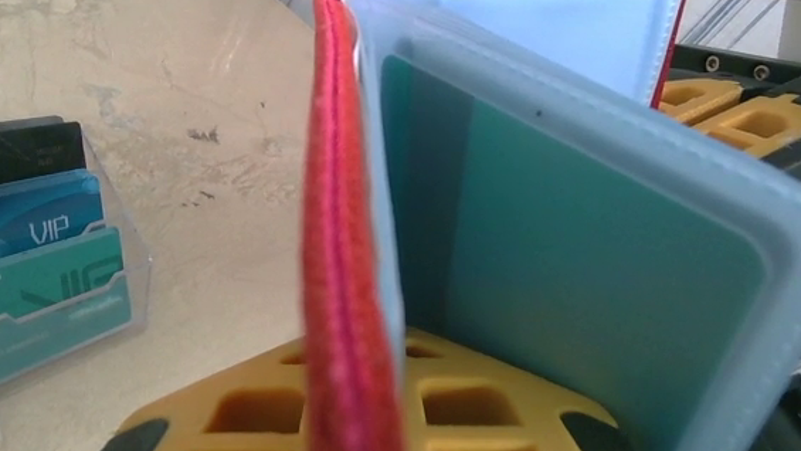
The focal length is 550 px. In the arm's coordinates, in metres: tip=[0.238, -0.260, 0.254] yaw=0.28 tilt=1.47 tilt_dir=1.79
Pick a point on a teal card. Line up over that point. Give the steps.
Teal card: pixel (573, 294)
Spot straight below the gripper: (359, 349)
Gap right in the image ≈ 0.010 m
Gap up in the image ≈ -0.012 m, after correcting for the viewing angle (in raw pixels, the point is above the landing spot)
Image right, in the arm's axes = (cos(yaw), sin(yaw)) = (cos(0.28), sin(0.28)) = (0.961, 0.276)
Image up, in the arm's axes = (-sin(yaw), cos(yaw)) = (-0.276, 0.961)
Move = gap right × image right + gap up × image up = 0.010 × (0.961, 0.276) + (-0.012) × (-0.276, 0.961) = (0.013, -0.009) m
Goal = tip + move = (0.238, -0.260) + (0.013, -0.009) = (0.251, -0.269) m
Distance to move = √(0.013² + (-0.009)²) = 0.016 m
Lined up already (within 0.02 m)? 0.016 < 0.02, so yes
